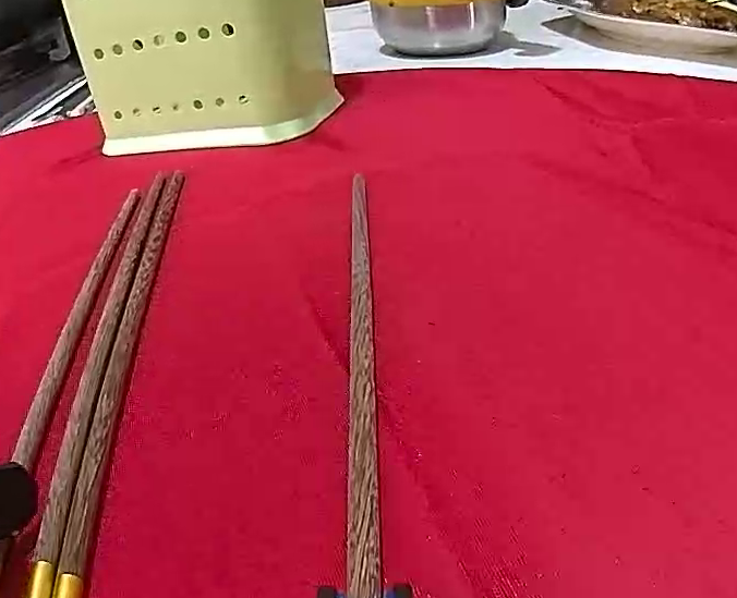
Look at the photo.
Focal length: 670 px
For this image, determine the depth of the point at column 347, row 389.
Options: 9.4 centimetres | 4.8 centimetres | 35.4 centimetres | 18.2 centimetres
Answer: 18.2 centimetres
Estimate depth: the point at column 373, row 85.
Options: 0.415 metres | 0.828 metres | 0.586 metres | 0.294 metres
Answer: 0.415 metres
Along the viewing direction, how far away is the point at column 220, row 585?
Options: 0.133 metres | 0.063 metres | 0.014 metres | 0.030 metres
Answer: 0.133 metres
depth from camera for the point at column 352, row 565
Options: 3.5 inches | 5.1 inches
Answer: 5.1 inches
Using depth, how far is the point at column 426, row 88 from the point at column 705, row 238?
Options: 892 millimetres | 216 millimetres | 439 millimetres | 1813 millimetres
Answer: 216 millimetres
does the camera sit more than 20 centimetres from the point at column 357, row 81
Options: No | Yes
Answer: Yes
